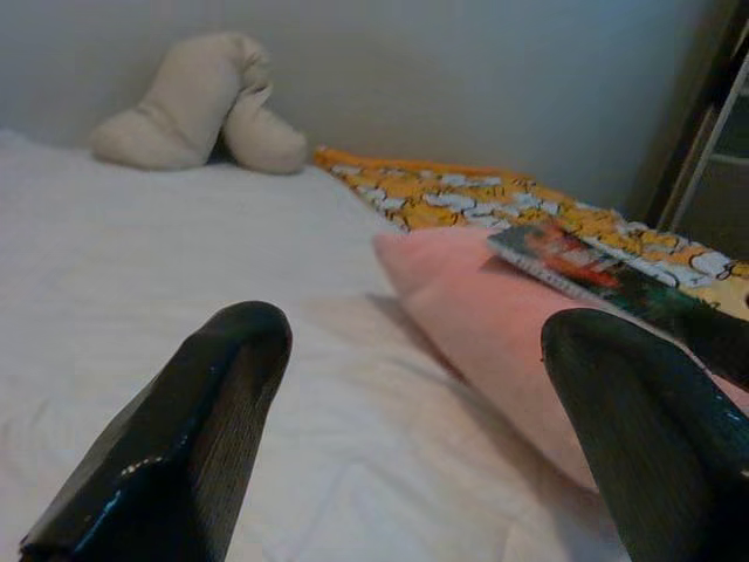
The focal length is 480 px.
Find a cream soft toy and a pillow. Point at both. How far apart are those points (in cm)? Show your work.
Cream soft toy: pixel (212, 84), depth ≈ 105.0 cm
Pillow: pixel (482, 310), depth ≈ 43.0 cm
Offset across the image ≈ 65.7 cm
Depth offset = 105.0 − 43.0 = 62.0 cm
Straight-line distance = √(offset across the image² + depth offset²) = √(65.7² + 62.0²) = 90.3 cm
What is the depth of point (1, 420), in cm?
34.1
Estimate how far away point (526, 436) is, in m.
0.385
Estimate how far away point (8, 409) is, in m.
0.352
